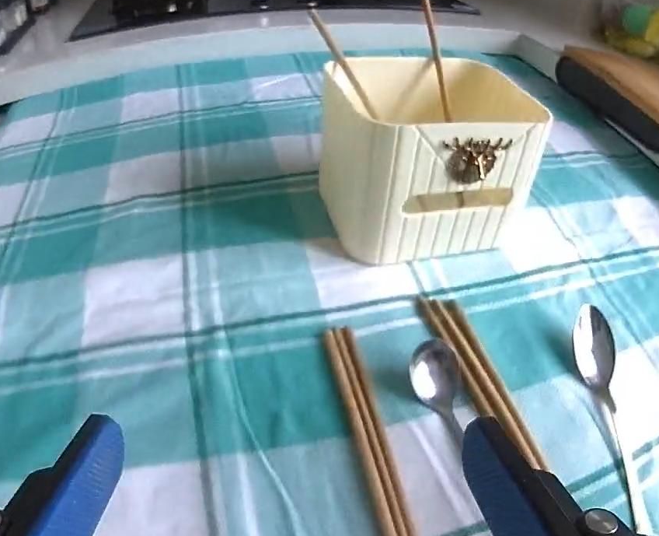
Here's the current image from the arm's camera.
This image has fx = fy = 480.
Operator: From the camera, how far is the point at x=290, y=471?
Robot: I'd say 25.6 cm.
Operator: Compute the depth of the point at x=188, y=480 in camera coordinates.
Robot: Looks like 24.6 cm.
Operator: How much distance separates the camera from the point at x=17, y=245?
Robot: About 37.7 cm from the camera.
Operator: Which is the closer of the two, the point at x=373, y=337 or the point at x=333, y=476?
Robot: The point at x=333, y=476 is closer.
Operator: Which is the more distant of the point at x=258, y=386 and the point at x=510, y=253?
Robot: The farther one is the point at x=510, y=253.
Operator: How far does the point at x=290, y=471 sit from the point at x=510, y=253?
Robot: They're about 26.7 cm apart.
